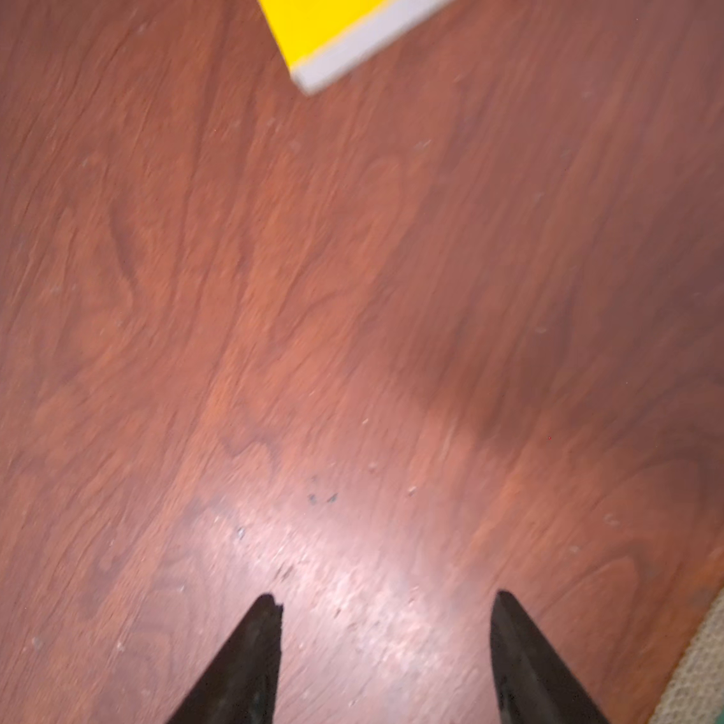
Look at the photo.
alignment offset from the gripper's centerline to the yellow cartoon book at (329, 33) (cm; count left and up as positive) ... [2.5, 12.3]
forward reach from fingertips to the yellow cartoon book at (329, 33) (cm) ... 12.7
